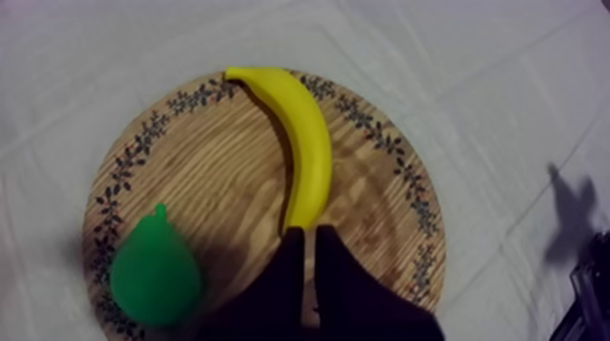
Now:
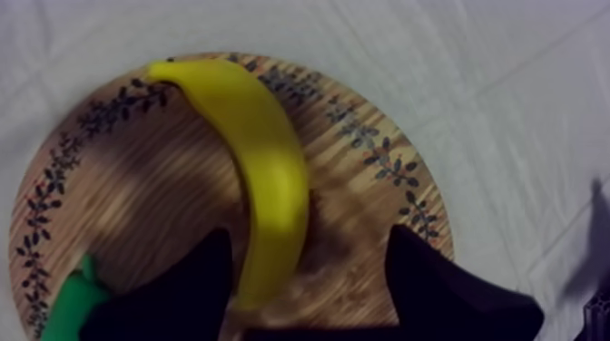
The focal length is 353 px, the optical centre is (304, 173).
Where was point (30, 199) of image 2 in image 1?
[118, 157]
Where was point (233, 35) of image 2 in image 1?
[273, 62]
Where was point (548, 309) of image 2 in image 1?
[534, 269]
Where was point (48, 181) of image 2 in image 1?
[137, 145]
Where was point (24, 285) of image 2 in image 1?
[95, 230]
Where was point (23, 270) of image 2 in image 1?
[98, 217]
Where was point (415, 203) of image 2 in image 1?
[404, 166]
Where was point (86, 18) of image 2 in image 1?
[167, 45]
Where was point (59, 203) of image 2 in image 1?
[143, 162]
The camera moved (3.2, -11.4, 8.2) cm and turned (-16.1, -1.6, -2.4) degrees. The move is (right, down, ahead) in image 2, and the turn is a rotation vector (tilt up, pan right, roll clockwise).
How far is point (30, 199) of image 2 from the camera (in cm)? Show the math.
Same point in image 1: (118, 157)
Lens distortion: too large to triangulate
Depth by eye ≈ 18.2 cm
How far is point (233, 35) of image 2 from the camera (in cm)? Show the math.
Same point in image 1: (273, 62)
Lens distortion: too large to triangulate
Depth by eye ≈ 22.3 cm
